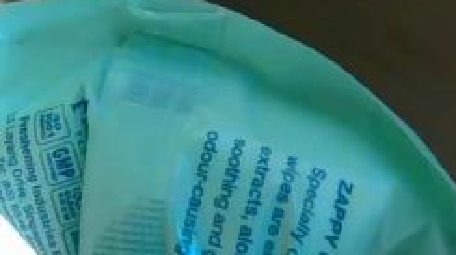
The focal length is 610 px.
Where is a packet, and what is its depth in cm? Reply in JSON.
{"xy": [187, 166], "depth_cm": 7.3}
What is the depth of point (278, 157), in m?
0.074
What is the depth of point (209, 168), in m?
0.073
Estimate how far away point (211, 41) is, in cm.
8.6
